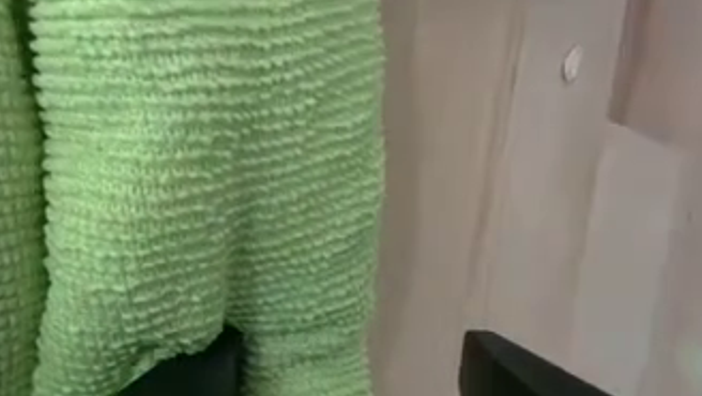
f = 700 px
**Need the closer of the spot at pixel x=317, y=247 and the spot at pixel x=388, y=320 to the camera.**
Pretty sure it's the spot at pixel x=317, y=247.

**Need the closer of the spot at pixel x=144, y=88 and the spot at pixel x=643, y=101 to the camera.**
Pretty sure it's the spot at pixel x=144, y=88.

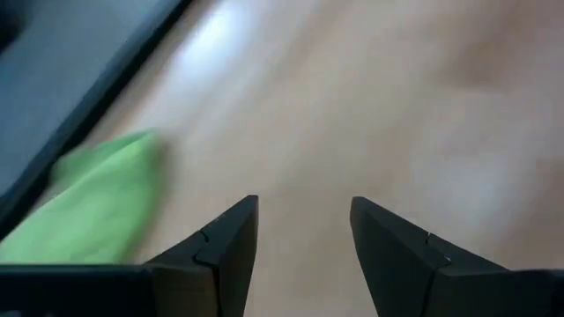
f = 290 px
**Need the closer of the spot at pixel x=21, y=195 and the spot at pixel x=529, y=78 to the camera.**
Pretty sure it's the spot at pixel x=529, y=78.

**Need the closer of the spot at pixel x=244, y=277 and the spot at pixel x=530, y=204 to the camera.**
Pretty sure it's the spot at pixel x=244, y=277.

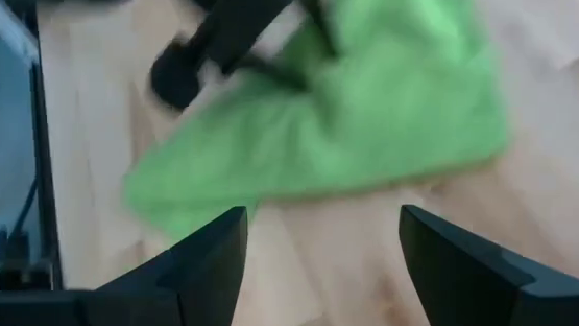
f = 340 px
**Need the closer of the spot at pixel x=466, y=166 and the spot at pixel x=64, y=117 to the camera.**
Pretty sure it's the spot at pixel x=466, y=166.

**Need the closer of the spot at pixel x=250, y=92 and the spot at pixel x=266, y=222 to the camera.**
Pretty sure it's the spot at pixel x=266, y=222.

